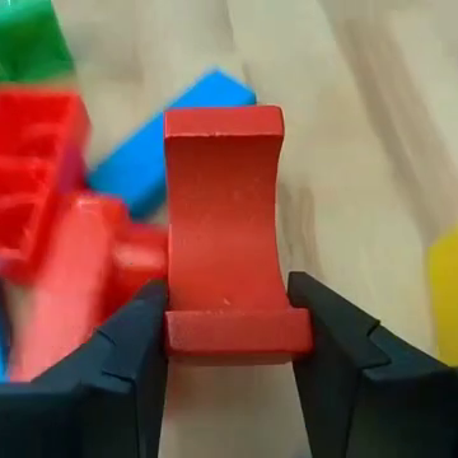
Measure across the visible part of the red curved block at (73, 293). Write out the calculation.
True size ≈ 2.1 cm
Opposite edges: (35, 280), (105, 304)
Size in pixels = sqrt((105 - 35)^2 + (304 - 280)^2) = 74 px
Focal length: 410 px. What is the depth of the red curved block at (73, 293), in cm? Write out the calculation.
Depth = focal length * true size / size in pixels = 410 * 2.1 / 74 = 11.6 cm
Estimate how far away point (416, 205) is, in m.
0.152
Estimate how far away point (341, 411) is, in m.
0.067
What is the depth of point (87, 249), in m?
0.117
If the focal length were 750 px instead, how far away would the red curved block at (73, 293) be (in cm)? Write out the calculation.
Depth = focal length * true size / size in pixels = 750 * 2.1 / 74 = 21.3 cm
